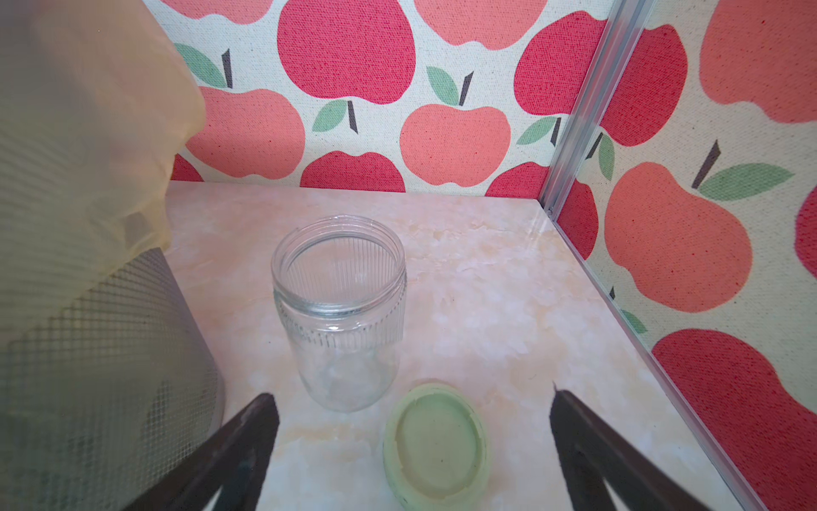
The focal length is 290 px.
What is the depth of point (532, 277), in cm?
36.4
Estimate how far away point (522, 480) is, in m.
0.207
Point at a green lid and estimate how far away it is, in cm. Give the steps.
Position in the image: (435, 442)
Edge pixels: (383, 446), (487, 446)
Apparent size = 487 − 383 = 104 px
Real size ≈ 7.6 cm
Depth = focal length × real size ÷ apparent size = 290 × 7.6 ÷ 104 = 21.2 cm
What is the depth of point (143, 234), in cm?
12.0
